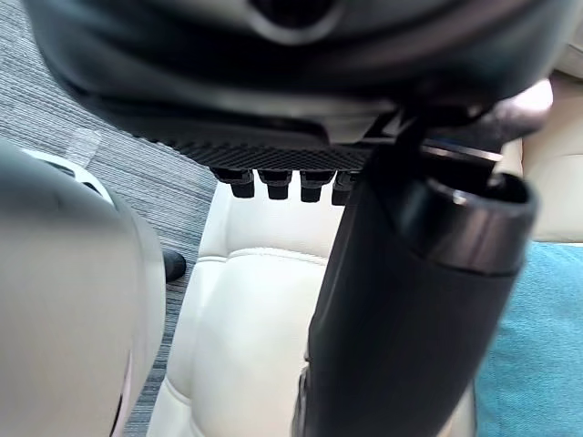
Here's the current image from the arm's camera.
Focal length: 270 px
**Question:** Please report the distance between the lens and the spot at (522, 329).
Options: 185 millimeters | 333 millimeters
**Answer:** 333 millimeters

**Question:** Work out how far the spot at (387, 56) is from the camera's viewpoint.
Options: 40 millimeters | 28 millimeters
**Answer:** 40 millimeters

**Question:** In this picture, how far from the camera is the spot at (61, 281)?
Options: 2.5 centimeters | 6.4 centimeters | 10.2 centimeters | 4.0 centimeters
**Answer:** 10.2 centimeters

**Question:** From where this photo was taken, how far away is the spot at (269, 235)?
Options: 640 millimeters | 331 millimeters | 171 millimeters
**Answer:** 331 millimeters

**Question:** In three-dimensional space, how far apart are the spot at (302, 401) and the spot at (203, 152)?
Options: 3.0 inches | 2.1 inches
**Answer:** 3.0 inches

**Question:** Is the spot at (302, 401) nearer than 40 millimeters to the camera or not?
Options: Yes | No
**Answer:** No

